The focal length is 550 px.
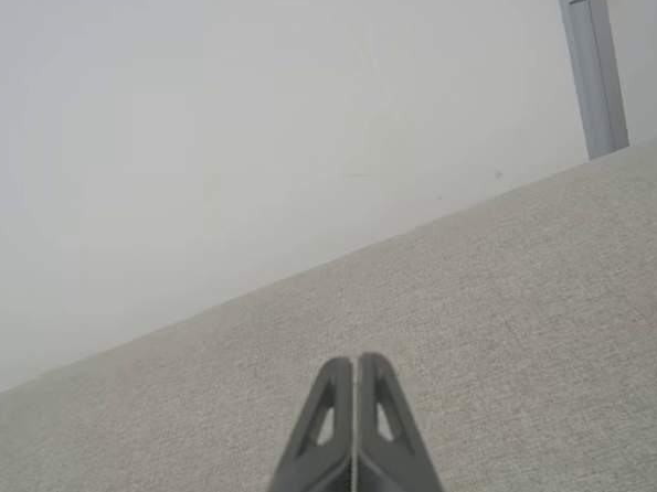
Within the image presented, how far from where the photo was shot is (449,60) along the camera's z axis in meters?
0.577

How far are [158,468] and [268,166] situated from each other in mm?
381

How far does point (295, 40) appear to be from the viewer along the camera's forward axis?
0.563m

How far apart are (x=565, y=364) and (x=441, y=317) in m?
0.083

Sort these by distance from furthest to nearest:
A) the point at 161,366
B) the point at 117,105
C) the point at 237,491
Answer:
1. the point at 117,105
2. the point at 161,366
3. the point at 237,491

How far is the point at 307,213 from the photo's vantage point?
64.0cm

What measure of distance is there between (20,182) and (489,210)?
0.500 metres

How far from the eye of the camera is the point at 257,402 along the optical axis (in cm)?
31.6

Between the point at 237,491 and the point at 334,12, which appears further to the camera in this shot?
the point at 334,12

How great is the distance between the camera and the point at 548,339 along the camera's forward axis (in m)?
0.267

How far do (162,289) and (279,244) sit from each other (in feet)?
0.512

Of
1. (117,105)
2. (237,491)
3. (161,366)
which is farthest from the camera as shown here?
(117,105)

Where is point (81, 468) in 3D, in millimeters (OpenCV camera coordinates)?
(-155, 140, 336)

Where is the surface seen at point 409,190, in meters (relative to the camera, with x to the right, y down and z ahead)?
(0.093, -0.064, 0.633)

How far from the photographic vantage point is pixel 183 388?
365 mm

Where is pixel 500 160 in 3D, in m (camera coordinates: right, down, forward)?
(0.196, -0.097, 0.622)

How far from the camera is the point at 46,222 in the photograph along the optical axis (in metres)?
0.627

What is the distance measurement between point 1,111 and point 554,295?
566 millimetres

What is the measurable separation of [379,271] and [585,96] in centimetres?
36.7

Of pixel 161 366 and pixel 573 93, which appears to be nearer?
pixel 161 366

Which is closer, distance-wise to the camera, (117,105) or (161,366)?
(161,366)

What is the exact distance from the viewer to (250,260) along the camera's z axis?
662mm

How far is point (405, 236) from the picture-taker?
44.8cm
